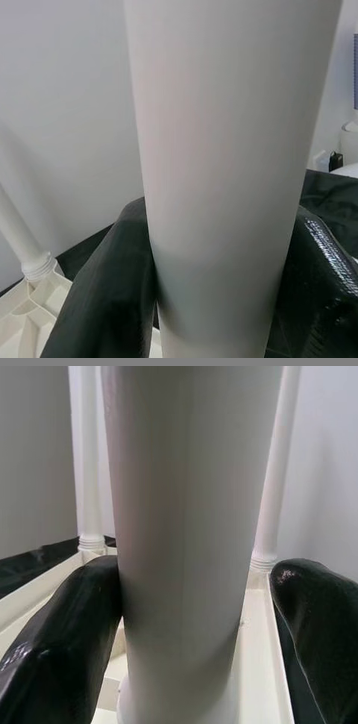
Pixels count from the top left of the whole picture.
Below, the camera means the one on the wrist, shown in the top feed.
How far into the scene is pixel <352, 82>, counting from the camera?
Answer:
Measured from the camera, pixel <352, 82> is 91.7 centimeters away.
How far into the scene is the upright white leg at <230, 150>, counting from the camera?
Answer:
Measured from the camera, the upright white leg at <230, 150> is 5.2 centimeters away.
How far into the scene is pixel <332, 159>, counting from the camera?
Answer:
Measured from the camera, pixel <332, 159> is 98.1 centimeters away.
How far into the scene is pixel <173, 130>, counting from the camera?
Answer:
Measured from the camera, pixel <173, 130> is 5.3 centimeters away.
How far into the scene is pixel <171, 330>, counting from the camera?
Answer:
Measured from the camera, pixel <171, 330> is 7.5 centimeters away.
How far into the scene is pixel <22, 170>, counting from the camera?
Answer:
Measured from the camera, pixel <22, 170> is 52.3 centimeters away.
